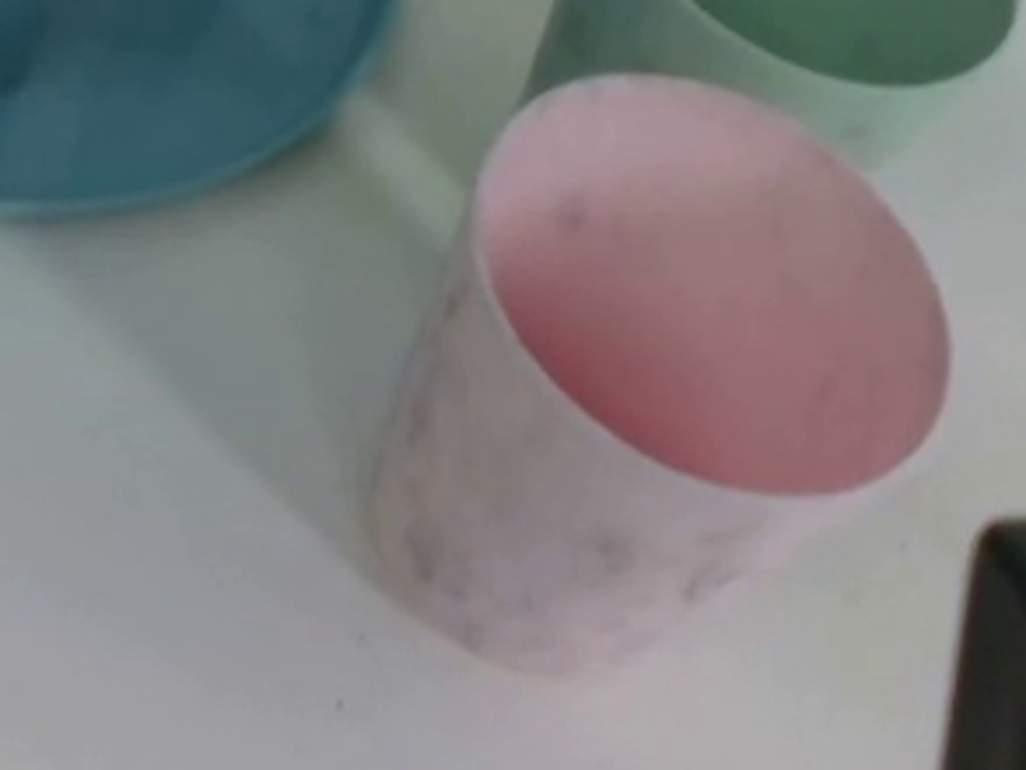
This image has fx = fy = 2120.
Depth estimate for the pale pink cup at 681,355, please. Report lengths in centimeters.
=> 37.5
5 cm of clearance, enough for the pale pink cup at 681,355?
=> no
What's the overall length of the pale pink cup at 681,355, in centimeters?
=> 9.9
